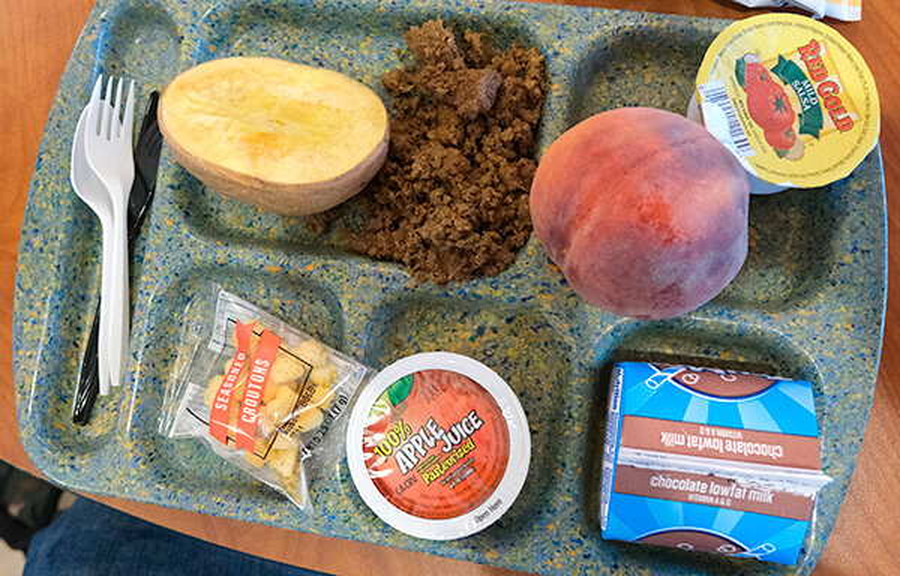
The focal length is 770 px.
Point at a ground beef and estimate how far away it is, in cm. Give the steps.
Location: (456, 158)
Edges: (426, 281), (480, 35)
Span in the image = √((480 − 426)² + (281 − 35)²) = 252 px
Actual span ≈ 10.3 cm
Depth = focal length × actual span / span in the image = 770 × 10.3 / 252 = 31.5 cm
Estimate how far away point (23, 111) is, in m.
0.357
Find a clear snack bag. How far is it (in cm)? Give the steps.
Location: (261, 395)
Edges: (186, 329), (336, 458)
Span in the image = √((336 − 186)² + (458 − 329)²) = 198 px
Actual span ≈ 8.2 cm
Depth = focal length × actual span / span in the image = 770 × 8.2 / 198 = 31.9 cm
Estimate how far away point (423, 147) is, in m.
0.316
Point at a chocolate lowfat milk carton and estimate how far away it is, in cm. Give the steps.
Location: (711, 461)
Edges: (606, 434), (819, 488)
Span in the image = √((819 − 606)² + (488 − 434)²) = 220 px
Actual span ≈ 8.1 cm
Depth = focal length × actual span / span in the image = 770 × 8.1 / 220 = 28.4 cm
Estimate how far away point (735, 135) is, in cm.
28.9
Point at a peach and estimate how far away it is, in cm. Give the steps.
Location: (642, 212)
Edges: (545, 153), (740, 269)
Span in the image = √((740 − 545)² + (269 − 153)²) = 227 px
Actual span ≈ 7.0 cm
Depth = focal length × actual span / span in the image = 770 × 7.0 / 227 = 23.7 cm
